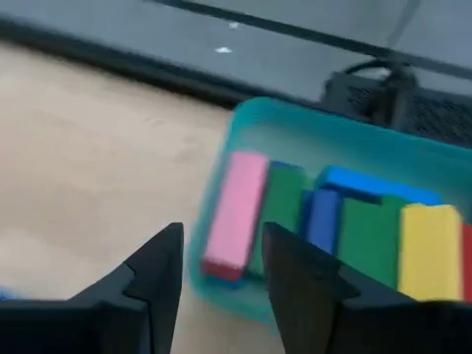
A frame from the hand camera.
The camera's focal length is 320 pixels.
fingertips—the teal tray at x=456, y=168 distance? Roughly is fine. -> The straight-line distance between the gripper tips and the teal tray at x=456, y=168 is 18 cm.
